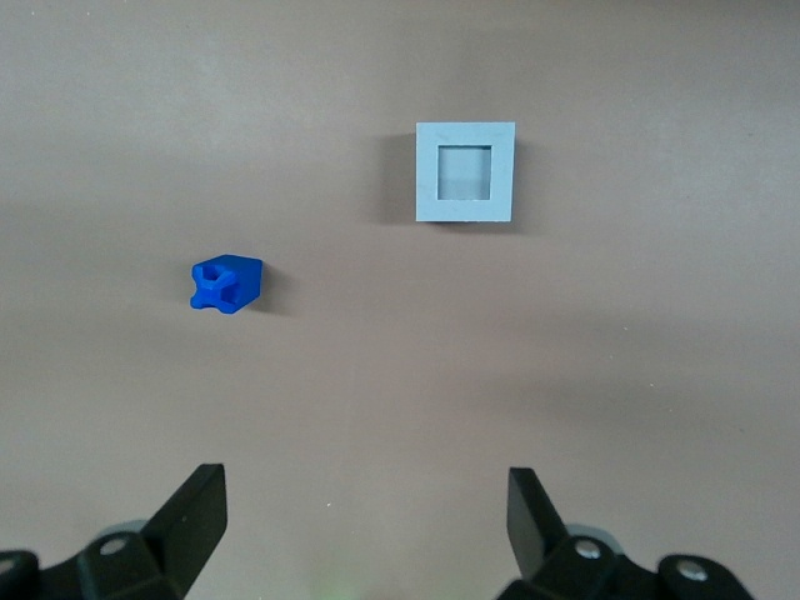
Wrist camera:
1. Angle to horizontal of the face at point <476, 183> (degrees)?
7
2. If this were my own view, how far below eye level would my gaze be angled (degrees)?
78
